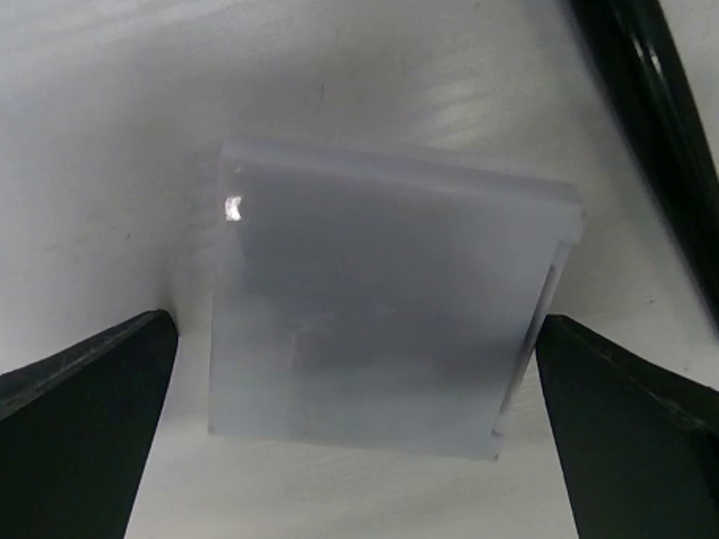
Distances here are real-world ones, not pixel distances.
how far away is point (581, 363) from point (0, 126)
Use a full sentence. The distance of point (0, 126) from point (581, 363) is about 0.124 m.
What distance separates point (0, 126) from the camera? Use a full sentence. Looking through the camera, point (0, 126) is about 0.123 m away.
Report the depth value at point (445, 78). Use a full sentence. Along the camera's viewing axis, point (445, 78) is 0.119 m out.
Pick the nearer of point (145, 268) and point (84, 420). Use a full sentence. Comparing how far point (145, 268) and point (84, 420) are from the camera, the nearer is point (84, 420).
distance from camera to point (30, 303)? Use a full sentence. The range from the camera to point (30, 303) is 0.145 m.
